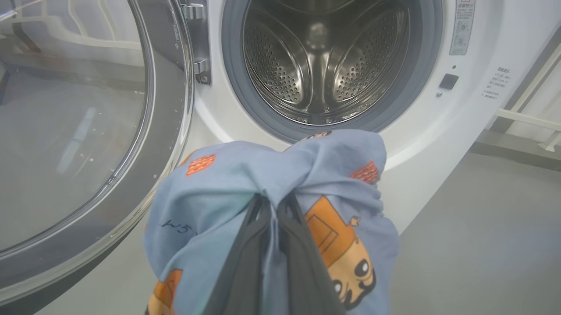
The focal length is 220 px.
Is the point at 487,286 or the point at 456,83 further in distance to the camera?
the point at 487,286

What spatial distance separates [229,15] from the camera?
301 millimetres

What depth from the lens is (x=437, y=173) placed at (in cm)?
40.6

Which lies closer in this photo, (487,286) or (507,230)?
(487,286)

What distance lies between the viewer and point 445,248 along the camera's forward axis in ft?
2.016

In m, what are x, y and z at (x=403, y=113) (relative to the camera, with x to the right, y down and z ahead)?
(0.209, -0.067, 0.364)

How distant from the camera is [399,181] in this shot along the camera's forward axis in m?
0.426

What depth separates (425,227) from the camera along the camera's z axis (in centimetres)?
67.2

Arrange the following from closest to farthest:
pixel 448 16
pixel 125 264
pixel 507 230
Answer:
pixel 448 16 < pixel 125 264 < pixel 507 230

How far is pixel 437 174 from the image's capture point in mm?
407

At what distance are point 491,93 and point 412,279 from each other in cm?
45.5

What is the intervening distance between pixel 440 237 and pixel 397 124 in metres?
0.497

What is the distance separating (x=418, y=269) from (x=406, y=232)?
11.1 cm

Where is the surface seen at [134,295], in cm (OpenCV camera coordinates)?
(-29.0, 28.6, 41.8)

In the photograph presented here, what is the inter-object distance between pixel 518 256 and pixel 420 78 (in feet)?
2.403

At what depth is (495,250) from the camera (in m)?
0.628

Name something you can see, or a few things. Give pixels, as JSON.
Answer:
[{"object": "light blue printed clothes", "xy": [219, 183]}, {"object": "drum", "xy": [324, 61]}]

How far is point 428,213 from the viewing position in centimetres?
72.3
